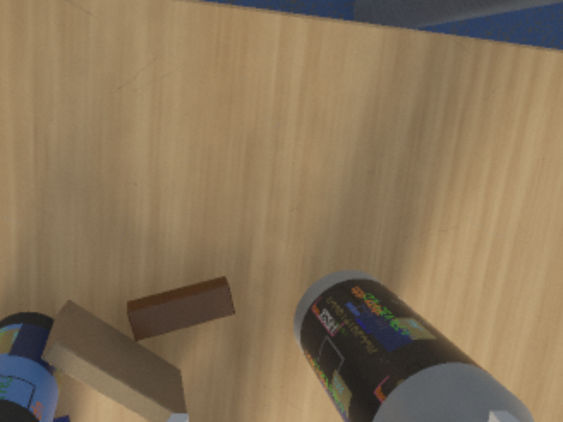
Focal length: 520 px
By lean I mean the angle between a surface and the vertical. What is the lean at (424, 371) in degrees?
0°

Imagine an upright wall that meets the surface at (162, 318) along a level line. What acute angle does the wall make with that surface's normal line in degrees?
0°

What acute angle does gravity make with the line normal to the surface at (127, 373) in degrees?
89°

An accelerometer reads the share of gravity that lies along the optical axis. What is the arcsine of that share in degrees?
69°

